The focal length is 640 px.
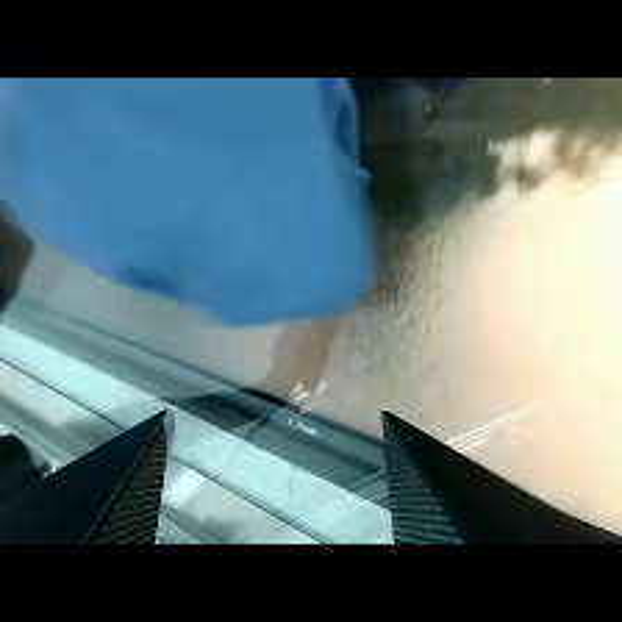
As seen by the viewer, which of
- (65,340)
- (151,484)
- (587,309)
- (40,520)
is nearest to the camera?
(40,520)

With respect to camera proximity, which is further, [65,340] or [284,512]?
[65,340]

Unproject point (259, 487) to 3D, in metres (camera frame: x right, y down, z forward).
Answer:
(-0.007, 0.097, 0.434)

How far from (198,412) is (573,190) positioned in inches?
11.60

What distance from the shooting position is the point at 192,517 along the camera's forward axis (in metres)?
0.490

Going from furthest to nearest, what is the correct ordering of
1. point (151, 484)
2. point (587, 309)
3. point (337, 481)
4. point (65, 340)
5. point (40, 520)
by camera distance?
point (65, 340)
point (337, 481)
point (587, 309)
point (151, 484)
point (40, 520)

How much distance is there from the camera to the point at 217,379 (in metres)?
0.462

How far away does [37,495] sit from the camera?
5.30 inches

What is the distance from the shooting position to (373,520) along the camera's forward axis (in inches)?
14.59

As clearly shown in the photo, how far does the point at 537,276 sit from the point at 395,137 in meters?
0.105

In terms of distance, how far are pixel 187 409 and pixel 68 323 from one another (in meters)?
0.190

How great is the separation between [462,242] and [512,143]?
51 mm

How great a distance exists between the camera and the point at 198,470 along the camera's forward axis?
1.575 ft

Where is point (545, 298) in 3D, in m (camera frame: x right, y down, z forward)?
(0.126, -0.022, 0.292)

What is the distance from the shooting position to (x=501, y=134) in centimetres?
29.6

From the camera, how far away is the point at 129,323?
1.752 feet

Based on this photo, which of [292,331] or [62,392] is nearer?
[292,331]

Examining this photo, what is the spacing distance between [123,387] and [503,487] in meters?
0.427

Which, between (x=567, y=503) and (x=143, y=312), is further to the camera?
(x=143, y=312)

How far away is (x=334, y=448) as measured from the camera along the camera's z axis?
0.390m

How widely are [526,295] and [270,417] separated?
18.8 cm

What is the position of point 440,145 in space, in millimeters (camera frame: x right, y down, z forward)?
(85, -100, 318)

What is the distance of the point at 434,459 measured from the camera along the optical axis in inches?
6.34
